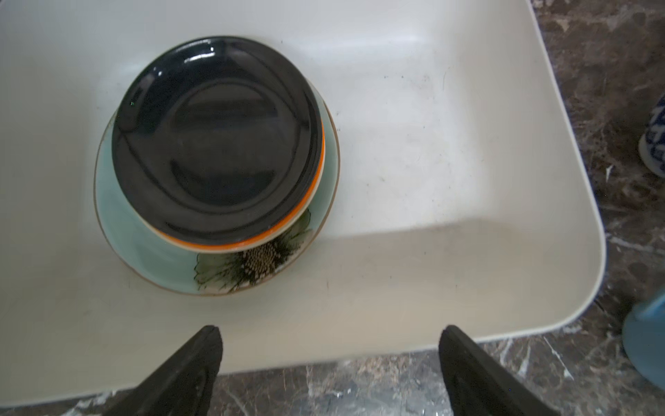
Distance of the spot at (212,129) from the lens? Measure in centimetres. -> 18.0cm
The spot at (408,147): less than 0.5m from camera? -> yes
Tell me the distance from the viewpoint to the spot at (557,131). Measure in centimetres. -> 14.4cm
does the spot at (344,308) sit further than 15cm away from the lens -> yes
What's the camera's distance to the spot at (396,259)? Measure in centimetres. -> 19.9cm
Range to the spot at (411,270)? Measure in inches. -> 7.8in
